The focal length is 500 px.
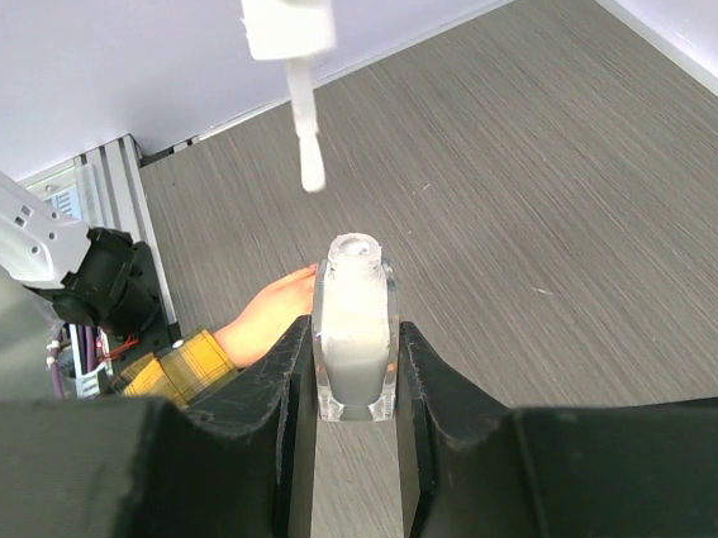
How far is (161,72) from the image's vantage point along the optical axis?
2.289 ft

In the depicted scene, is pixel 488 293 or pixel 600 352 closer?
pixel 600 352

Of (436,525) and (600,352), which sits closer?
(436,525)

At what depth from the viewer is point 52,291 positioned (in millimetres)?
454

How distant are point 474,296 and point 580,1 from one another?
50.6 centimetres

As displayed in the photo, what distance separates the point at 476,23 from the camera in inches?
28.83

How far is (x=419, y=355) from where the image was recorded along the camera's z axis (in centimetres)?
11.0

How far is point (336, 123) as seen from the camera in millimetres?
684

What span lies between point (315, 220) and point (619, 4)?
54.4 cm

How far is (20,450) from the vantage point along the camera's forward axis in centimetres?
3.2

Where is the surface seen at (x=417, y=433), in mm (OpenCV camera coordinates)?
(10, 28, 85)

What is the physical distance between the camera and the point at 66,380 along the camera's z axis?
56.7cm

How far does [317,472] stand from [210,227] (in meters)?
0.333

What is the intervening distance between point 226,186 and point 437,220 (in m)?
0.287

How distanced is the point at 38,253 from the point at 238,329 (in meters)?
0.190

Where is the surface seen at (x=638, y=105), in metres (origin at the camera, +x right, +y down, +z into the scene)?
(0.348, -0.203, 0.605)

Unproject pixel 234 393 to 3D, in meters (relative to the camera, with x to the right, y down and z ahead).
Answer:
(-0.022, 0.022, 0.087)

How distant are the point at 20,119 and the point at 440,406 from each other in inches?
31.23

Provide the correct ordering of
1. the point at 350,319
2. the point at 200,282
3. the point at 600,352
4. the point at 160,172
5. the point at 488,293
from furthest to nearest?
the point at 160,172, the point at 200,282, the point at 488,293, the point at 600,352, the point at 350,319

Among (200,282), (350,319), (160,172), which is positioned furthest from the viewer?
(160,172)

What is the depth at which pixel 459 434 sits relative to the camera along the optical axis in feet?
0.204

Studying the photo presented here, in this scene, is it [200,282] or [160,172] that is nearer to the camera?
[200,282]

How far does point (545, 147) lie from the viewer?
0.599 metres
